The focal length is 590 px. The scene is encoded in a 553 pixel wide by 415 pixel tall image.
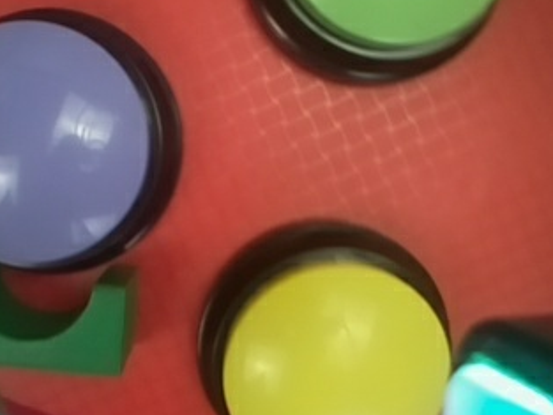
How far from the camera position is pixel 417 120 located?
19.8 cm

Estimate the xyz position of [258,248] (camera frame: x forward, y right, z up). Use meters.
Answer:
(0.188, -0.006, -0.013)

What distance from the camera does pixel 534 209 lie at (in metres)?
0.21

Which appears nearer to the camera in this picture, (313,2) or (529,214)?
(313,2)

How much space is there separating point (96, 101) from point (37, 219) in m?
0.04

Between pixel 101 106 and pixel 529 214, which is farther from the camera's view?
pixel 529 214

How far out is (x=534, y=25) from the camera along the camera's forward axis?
0.20 metres

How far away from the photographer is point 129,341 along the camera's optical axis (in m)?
0.18

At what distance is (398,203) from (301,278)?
51mm

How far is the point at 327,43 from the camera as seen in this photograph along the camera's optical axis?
172 millimetres

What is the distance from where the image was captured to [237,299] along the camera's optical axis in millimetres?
175

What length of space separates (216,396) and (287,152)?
0.08m

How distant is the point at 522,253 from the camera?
8.15 inches

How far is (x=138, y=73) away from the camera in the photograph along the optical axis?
16.6cm

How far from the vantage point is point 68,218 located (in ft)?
0.52

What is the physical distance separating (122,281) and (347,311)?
6.7cm

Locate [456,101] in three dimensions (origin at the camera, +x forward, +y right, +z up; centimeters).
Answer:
(19.8, 6.1, 3.6)

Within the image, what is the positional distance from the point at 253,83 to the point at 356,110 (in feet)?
0.12

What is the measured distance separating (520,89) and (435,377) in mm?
101

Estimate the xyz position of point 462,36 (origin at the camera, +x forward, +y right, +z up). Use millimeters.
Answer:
(175, 55, 51)
